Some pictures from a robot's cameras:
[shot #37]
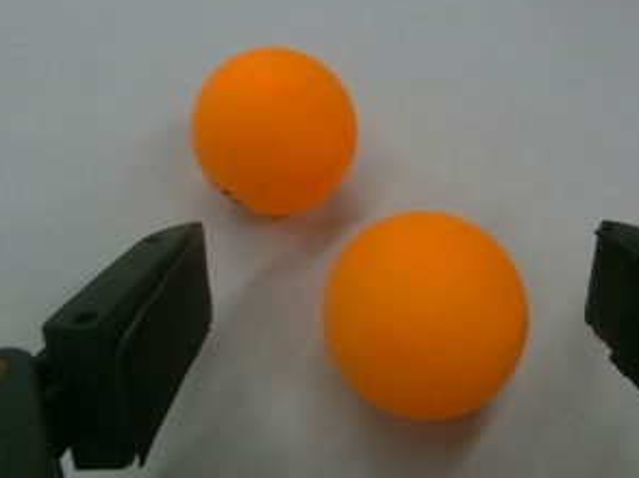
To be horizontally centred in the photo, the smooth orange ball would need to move left.
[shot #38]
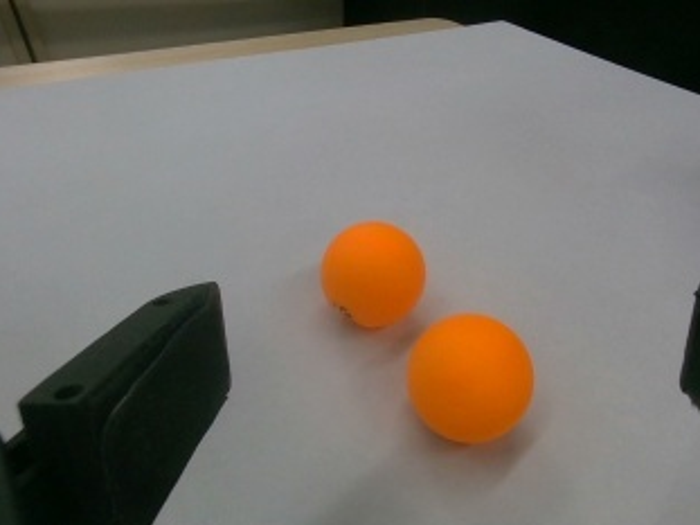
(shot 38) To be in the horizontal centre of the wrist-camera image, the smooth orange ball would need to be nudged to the left.
